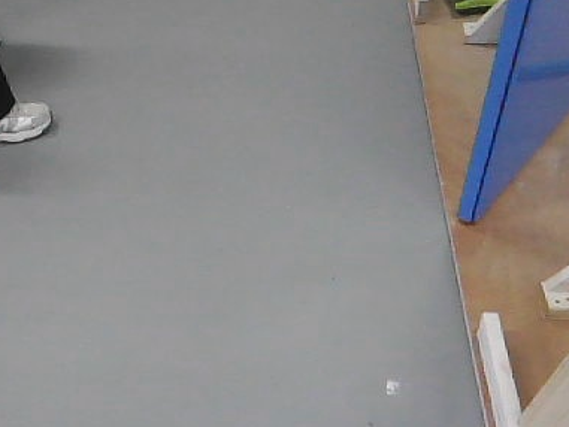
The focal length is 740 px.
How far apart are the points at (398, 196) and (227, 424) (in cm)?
80.2
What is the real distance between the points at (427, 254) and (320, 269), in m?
0.261
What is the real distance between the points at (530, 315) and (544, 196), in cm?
42.1
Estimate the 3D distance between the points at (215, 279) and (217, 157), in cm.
44.1
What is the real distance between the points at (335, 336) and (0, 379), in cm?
71.8
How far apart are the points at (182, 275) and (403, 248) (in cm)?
53.1
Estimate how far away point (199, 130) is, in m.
2.079
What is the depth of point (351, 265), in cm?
177.1
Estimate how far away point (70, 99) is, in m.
2.195
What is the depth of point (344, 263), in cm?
177.9
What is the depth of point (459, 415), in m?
1.497
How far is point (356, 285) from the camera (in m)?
1.724
